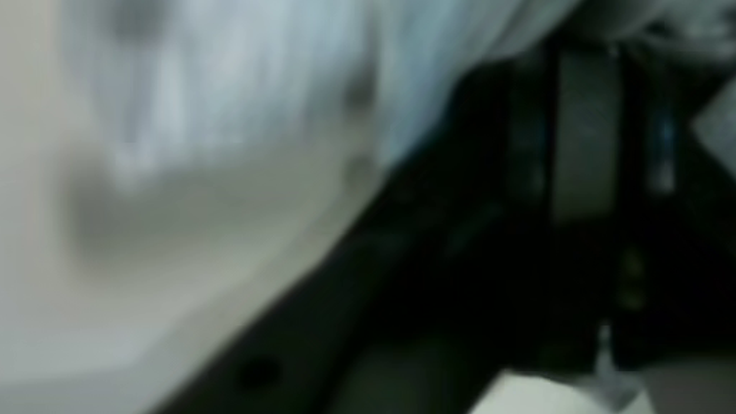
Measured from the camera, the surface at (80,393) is 16.1 cm away.
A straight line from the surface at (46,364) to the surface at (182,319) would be 2.2 cm long.
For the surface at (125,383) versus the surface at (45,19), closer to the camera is the surface at (45,19).
